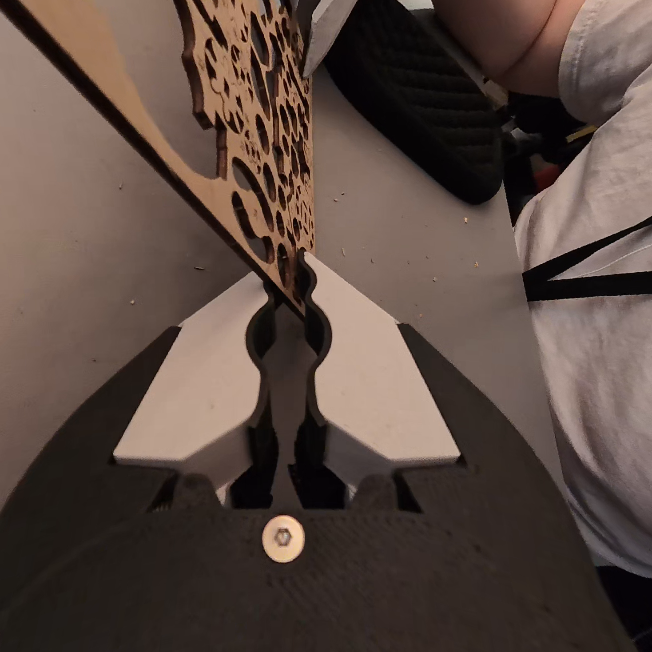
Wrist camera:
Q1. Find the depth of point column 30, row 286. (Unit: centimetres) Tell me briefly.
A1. 10.7 centimeters from the camera.

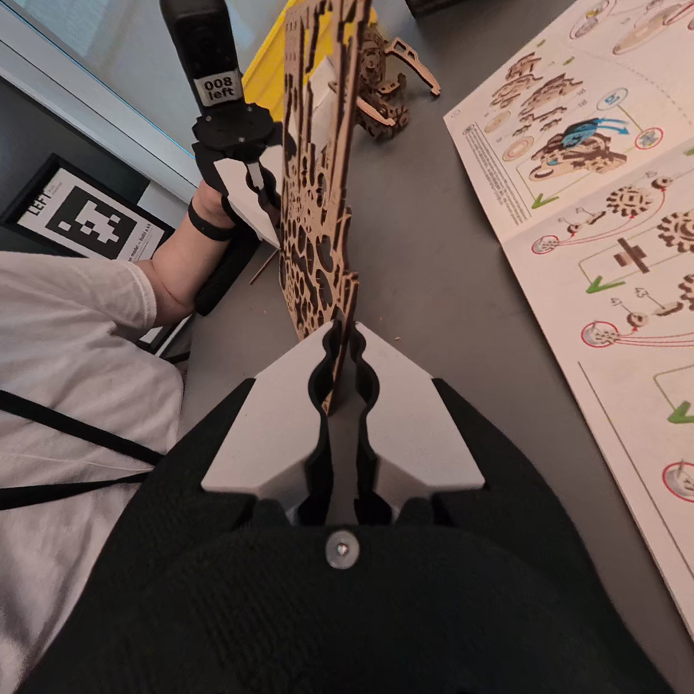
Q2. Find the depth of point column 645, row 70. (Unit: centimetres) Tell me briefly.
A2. 12.3 centimeters from the camera.

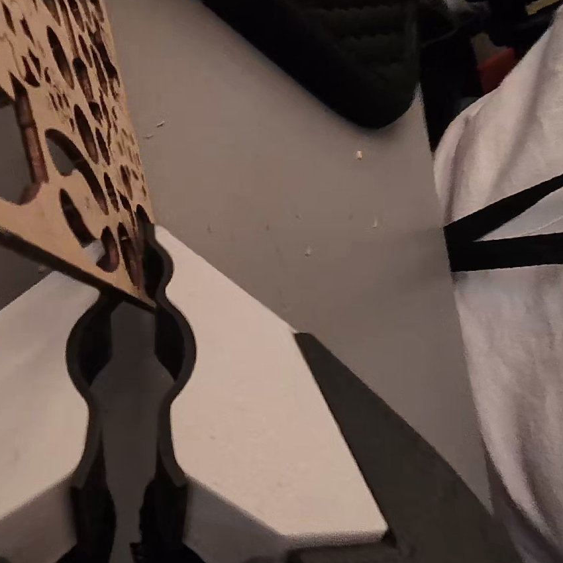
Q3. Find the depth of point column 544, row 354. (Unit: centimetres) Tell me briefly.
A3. 29.4 centimeters from the camera.

